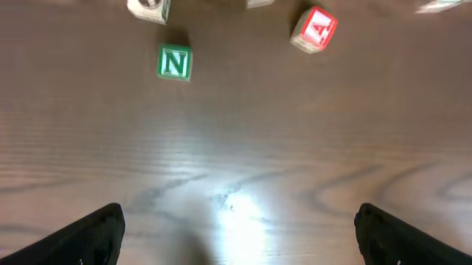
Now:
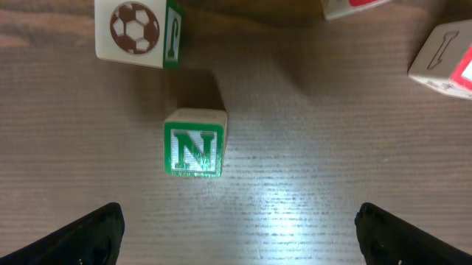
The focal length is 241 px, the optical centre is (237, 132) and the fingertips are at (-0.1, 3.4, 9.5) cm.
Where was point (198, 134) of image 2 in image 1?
[178, 53]
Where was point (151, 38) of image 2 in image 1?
out of view
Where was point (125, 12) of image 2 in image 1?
out of view
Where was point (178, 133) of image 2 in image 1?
[166, 51]
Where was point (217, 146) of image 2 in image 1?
[187, 61]
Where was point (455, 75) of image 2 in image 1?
[302, 32]
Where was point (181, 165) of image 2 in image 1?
[167, 70]
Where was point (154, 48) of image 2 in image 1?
[158, 3]
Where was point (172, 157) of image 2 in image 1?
[162, 65]
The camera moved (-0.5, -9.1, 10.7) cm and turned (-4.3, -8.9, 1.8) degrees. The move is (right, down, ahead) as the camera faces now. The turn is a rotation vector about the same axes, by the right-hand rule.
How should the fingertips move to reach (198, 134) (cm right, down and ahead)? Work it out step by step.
Same point in image 1: (178, 53)
Lens distortion: small
With the camera's turn undone = (178, 53) rotated by (4.3, 8.9, -1.8) degrees = (213, 36)
Parallax in y = 36 - 134 = -98 px
Pixels from centre = 36 - 132 = -96 px
Depth = (focal length × move down - pixels from centre × move ahead) / parallax = (241 × (-9.1) - (-96) × 10.7) / (-98) = (-2193.1 - (-1027.2)) / (-98) = -1165.9 / (-98) = 11.9 cm
Right of the camera = (x - centre x) × depth / focal length = (198 - 237) × 11.9 / 241 = -1.9 cm
Down from the camera = (y - centre y) × depth / focal length = (134 - 132) × 11.9 / 241 = 0.1 cm
Offset = (right, down, depth) - fingertips = (-1.9, 0.1, 11.9) - (-0.1, 3.4, 9.5) = (-1.8, -3.3, 2.4) cm
Between the fingers? no
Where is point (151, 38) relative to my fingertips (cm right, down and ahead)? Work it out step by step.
Same point in image 1: out of view, so can't triangulate
Estimated depth ≈ 10.3 cm
Right of the camera = (x - centre x) × depth / focal length = (151 - 237) × 10.3 / 241 = -3.7 cm
Down from the camera = (y - centre y) × depth / focal length = (38 - 132) × 10.3 / 241 = -4.0 cm
Offset = (right, down, depth) - fingertips = (-3.7, -4.0, 10.3) - (-0.1, 3.4, 9.5) = (-3.6, -7.4, 0.8) cm
Between the fingers? no
